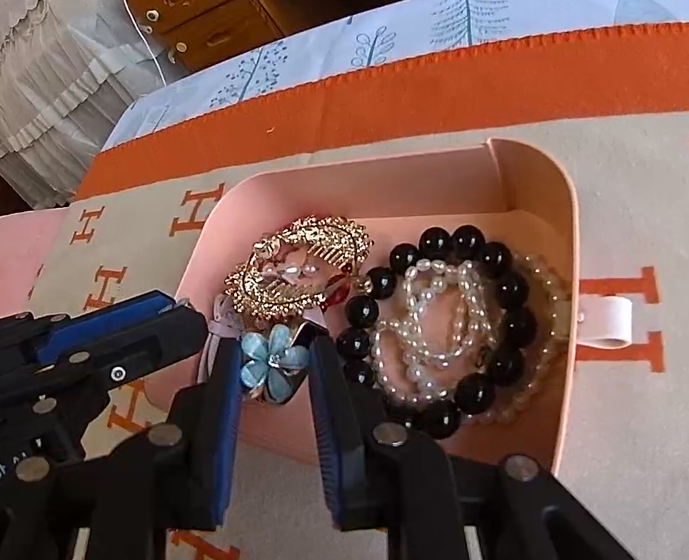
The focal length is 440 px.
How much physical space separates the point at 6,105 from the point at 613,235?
186.9cm

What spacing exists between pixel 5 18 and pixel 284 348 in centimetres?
166.9

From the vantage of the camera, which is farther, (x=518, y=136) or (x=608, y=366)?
(x=518, y=136)

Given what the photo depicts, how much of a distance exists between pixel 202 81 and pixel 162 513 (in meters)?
0.463

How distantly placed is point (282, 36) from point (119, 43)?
0.496 meters

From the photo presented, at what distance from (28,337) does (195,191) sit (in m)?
0.208

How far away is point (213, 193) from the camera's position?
1.020 feet

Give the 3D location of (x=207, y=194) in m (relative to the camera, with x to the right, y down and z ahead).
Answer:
(-0.103, -0.064, 0.315)

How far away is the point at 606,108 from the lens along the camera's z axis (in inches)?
7.57

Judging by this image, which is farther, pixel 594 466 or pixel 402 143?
pixel 402 143

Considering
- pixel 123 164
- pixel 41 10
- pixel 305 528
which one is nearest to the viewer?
pixel 305 528

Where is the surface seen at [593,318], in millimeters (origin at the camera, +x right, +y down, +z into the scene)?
(86, 15, 132)

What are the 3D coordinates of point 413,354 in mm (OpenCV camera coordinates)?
(29, 31, 180)

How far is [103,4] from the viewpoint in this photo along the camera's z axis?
0.914 m

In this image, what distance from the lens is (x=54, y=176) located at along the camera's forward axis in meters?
1.553

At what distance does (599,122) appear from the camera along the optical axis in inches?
7.54

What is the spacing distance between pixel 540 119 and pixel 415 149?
7.6cm

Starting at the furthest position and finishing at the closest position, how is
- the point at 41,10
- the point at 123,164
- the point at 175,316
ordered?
the point at 41,10, the point at 123,164, the point at 175,316

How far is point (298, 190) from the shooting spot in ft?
0.725

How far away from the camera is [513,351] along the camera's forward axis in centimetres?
15.2

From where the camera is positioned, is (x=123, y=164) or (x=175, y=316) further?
(x=123, y=164)

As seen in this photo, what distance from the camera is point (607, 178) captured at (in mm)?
179

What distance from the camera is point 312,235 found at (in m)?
0.224
